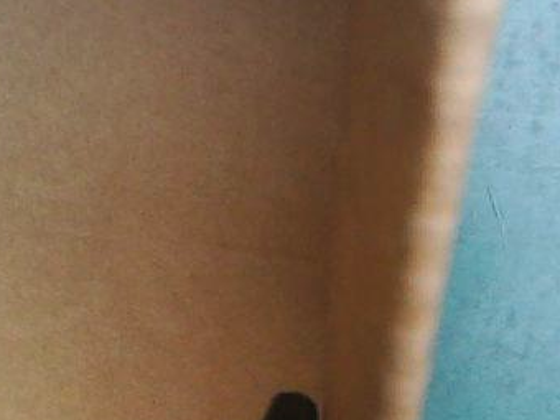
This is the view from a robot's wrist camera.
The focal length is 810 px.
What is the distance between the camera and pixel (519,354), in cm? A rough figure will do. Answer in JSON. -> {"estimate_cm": 21}
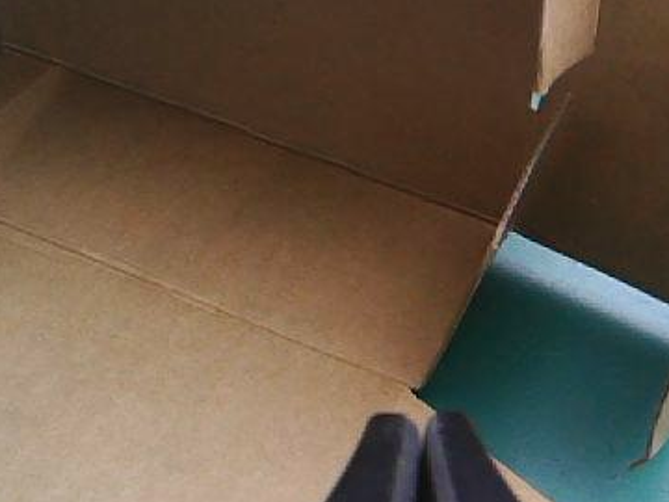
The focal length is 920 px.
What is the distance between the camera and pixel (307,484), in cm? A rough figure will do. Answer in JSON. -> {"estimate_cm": 31}
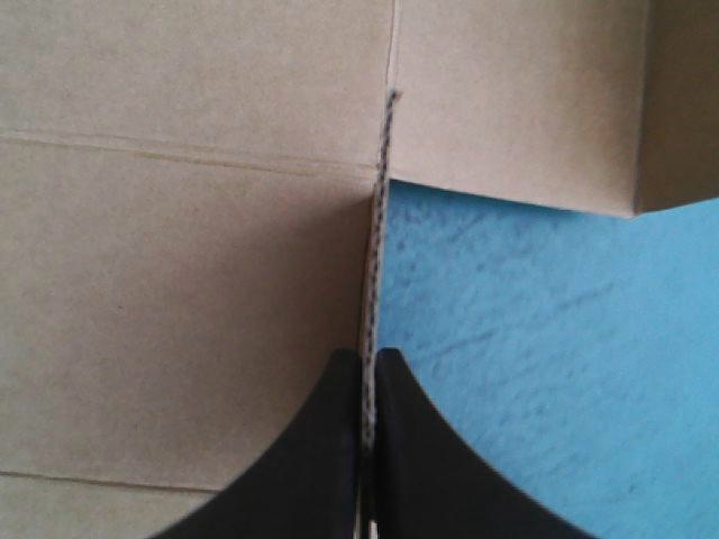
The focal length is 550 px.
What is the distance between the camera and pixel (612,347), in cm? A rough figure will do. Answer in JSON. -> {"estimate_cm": 23}
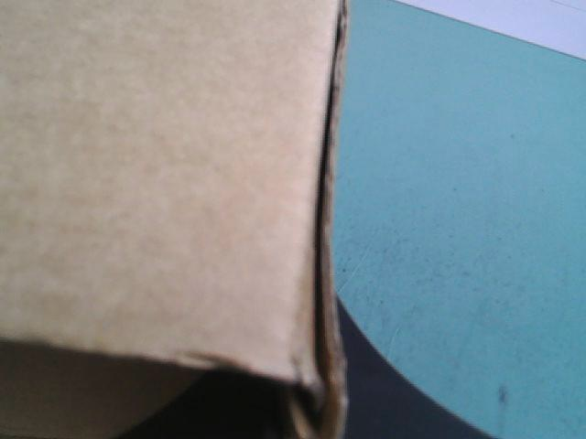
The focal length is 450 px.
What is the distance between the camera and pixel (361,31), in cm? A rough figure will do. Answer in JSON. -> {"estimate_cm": 45}
